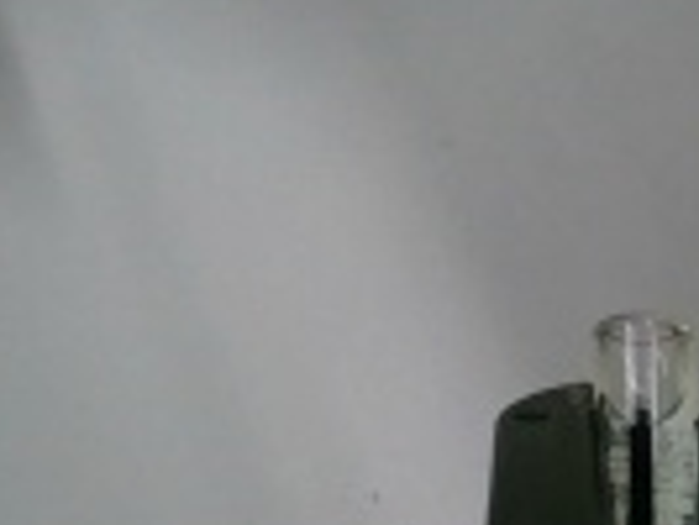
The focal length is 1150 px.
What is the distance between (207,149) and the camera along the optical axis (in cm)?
24.3

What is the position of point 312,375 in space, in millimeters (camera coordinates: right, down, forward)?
(-6, 21, 214)

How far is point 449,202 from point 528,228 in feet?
0.055

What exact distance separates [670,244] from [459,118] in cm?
5.1

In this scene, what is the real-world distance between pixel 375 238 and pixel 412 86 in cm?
3.6

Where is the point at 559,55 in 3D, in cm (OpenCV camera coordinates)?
(4.4, -4.3, 23.8)

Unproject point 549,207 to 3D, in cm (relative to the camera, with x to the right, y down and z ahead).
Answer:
(3.9, -1.1, 22.2)

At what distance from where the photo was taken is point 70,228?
0.240m

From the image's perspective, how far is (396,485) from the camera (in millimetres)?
201

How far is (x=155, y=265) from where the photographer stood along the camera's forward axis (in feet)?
0.761

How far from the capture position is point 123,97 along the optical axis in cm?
25.3

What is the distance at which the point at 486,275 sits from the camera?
0.713 ft

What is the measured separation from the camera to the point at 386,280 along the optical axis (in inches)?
8.69

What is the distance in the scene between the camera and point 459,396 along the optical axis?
8.14 inches

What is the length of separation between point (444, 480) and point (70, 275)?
3.36 inches

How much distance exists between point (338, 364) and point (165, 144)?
0.063 metres

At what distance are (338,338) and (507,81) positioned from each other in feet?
0.213

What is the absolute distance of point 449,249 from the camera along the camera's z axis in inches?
8.72
